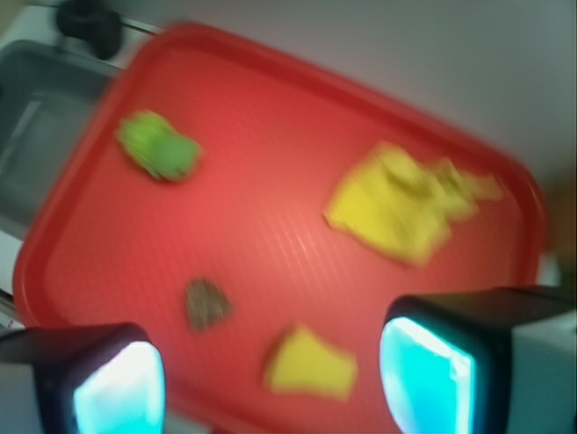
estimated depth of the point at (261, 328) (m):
0.232
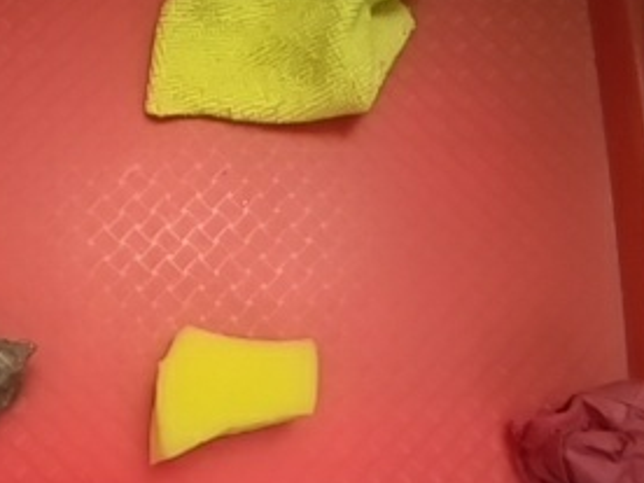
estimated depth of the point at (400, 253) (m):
0.303
